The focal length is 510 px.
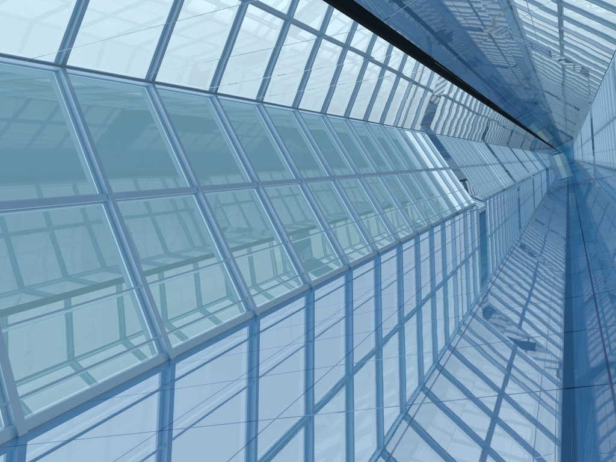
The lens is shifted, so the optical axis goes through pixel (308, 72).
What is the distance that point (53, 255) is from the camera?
167 feet

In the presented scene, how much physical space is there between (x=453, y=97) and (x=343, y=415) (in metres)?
13.0

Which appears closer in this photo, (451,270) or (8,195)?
(451,270)

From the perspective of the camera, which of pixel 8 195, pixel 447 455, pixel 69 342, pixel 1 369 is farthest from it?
pixel 8 195

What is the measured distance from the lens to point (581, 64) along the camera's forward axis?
18.9 meters

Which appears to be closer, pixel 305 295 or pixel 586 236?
pixel 586 236

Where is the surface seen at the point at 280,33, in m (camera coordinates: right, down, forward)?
(-0.40, -0.55, 7.25)

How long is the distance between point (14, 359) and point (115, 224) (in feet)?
182

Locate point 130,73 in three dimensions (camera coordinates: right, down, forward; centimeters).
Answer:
(-313, 1, 895)

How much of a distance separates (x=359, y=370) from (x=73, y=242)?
54379mm

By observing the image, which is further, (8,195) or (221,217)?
(8,195)

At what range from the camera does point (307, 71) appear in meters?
10.0

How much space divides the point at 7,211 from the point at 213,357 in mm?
2951

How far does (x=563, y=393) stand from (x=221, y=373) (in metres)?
3.42

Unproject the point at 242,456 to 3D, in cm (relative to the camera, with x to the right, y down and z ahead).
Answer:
(-37, 216, 286)

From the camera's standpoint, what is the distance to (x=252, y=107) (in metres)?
43.2

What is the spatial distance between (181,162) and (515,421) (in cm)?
761

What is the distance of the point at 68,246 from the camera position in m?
50.6

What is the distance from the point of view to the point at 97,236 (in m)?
49.8

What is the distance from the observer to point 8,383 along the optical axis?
4788 mm

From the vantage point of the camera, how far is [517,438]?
7.46ft

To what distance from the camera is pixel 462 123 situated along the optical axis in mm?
25141

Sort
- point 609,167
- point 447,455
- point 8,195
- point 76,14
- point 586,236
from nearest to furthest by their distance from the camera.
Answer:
point 447,455
point 76,14
point 586,236
point 609,167
point 8,195
